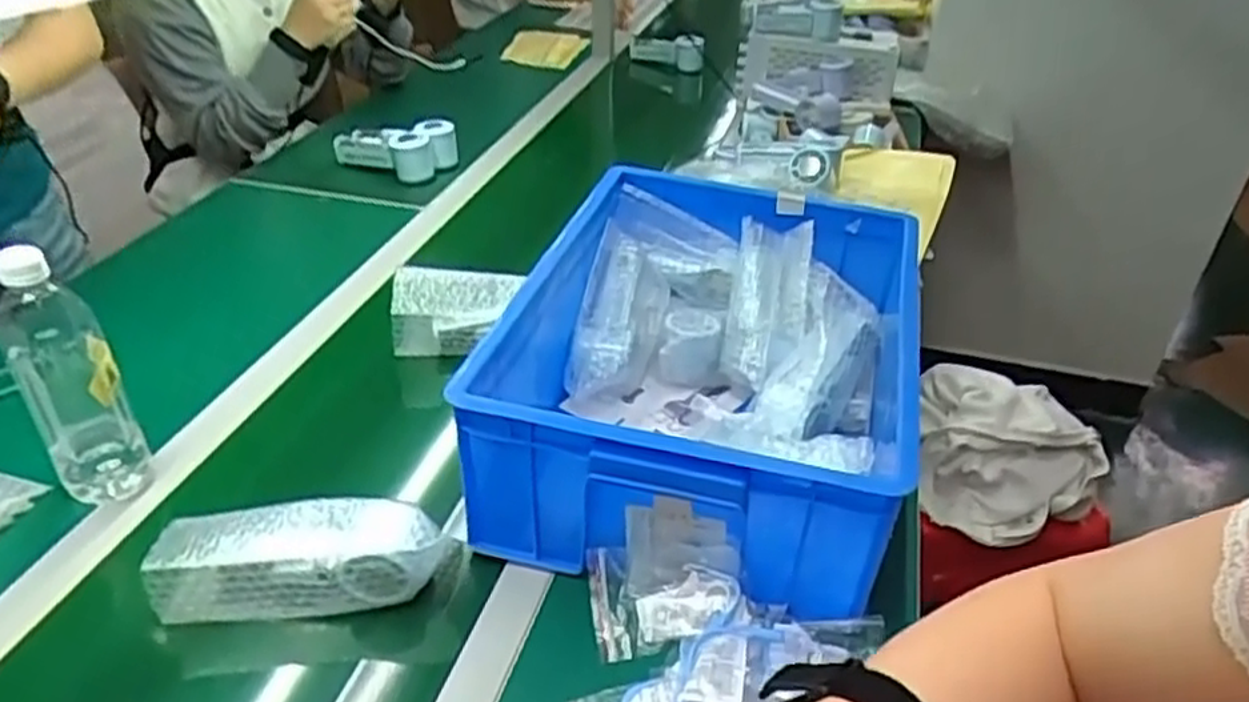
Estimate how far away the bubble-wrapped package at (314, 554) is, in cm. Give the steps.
Opposite edges: (139, 574), (453, 545)
True size ≈ 24.4 cm
Size in pixels = √((453 − 139)² + (574 − 545)²) = 315 px
Focal length ≈ 900 px
Distance = focal length × true size / size in pixels = 900 × 24.4 / 315 = 69.7 cm
